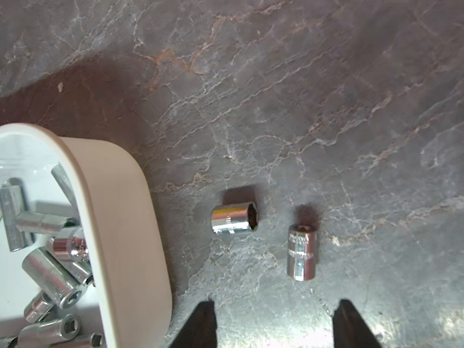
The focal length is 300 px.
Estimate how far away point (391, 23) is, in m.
0.164
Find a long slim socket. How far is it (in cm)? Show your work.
Position in the image: (59, 329)
Edge pixels: (17, 341), (79, 324)
Size in pixels = sqrt((79 - 17)^2 + (341 - 324)^2) = 64 px
Physical size ≈ 5.0 cm
Depth = focal length * physical size / size in pixels = 300 * 5.0 / 64 = 23.4 cm
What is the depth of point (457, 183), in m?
0.157
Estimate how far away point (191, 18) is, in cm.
20.1
